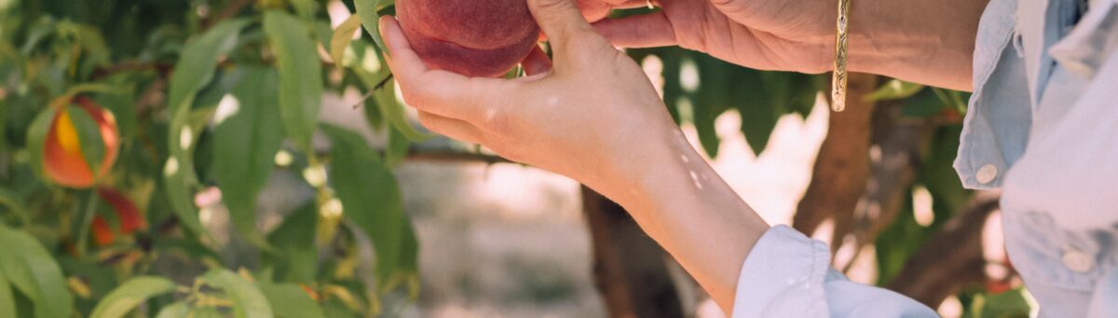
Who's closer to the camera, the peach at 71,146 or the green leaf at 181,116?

the green leaf

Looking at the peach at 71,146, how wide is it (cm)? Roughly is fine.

approximately 7cm

